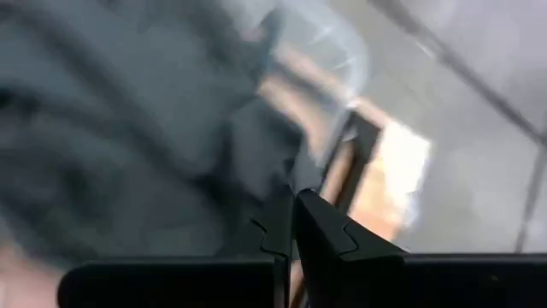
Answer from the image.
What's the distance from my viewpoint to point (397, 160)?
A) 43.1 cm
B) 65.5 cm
A) 43.1 cm
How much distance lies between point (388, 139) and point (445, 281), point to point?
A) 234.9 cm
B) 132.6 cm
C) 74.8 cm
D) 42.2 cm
D) 42.2 cm
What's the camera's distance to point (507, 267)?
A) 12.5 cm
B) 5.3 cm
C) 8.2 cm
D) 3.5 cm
D) 3.5 cm
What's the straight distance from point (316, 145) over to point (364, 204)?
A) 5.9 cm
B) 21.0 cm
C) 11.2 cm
C) 11.2 cm
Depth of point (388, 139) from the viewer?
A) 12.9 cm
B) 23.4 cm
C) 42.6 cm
C) 42.6 cm
